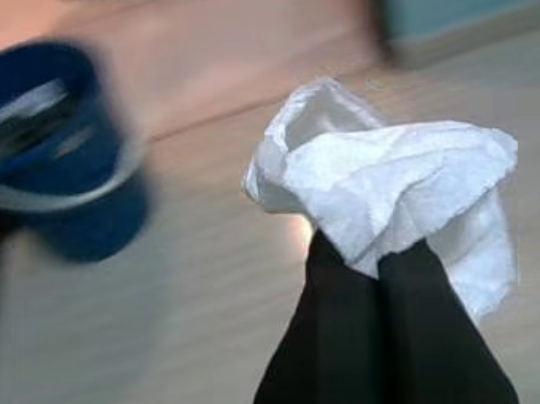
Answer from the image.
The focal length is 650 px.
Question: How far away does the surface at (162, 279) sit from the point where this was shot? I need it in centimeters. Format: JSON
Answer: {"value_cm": 106}

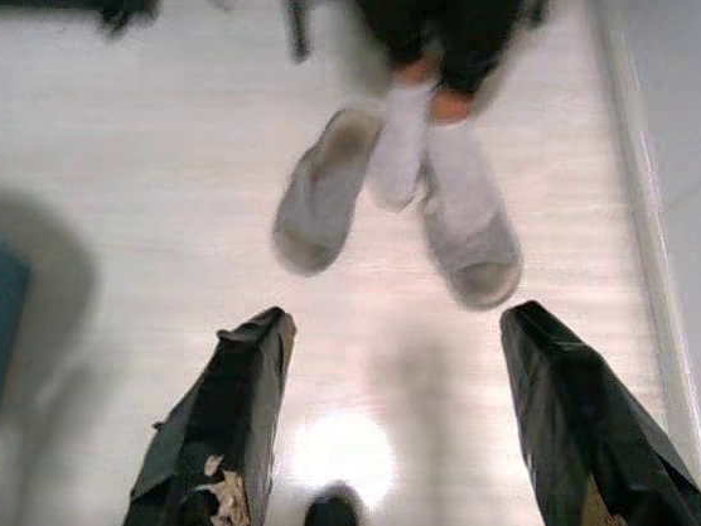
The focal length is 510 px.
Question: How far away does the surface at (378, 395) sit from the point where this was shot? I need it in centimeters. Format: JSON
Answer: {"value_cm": 64}

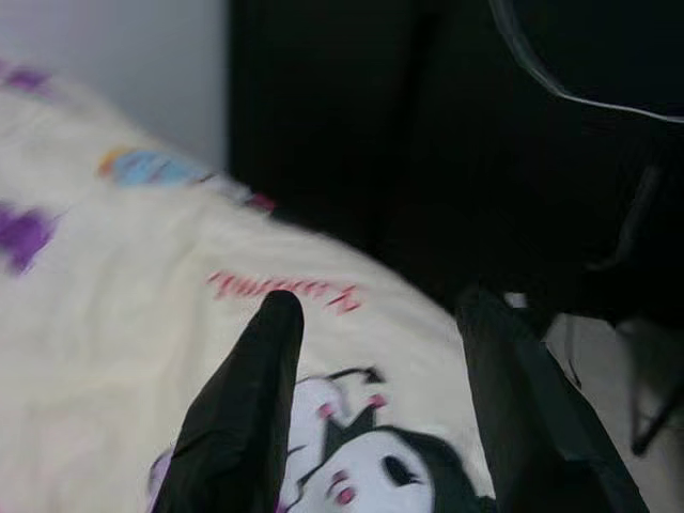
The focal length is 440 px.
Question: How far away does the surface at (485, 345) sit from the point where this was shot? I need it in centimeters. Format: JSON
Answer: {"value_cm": 9}

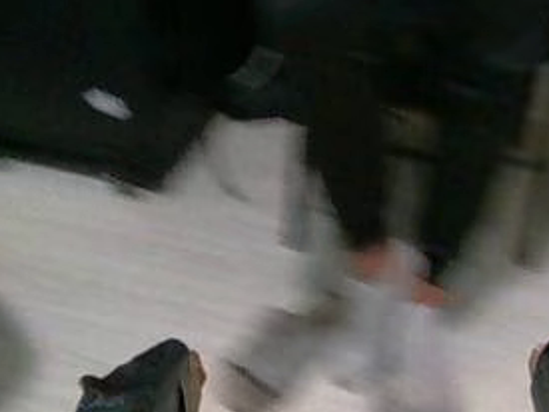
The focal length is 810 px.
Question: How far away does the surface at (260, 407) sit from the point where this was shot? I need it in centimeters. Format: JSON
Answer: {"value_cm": 106}

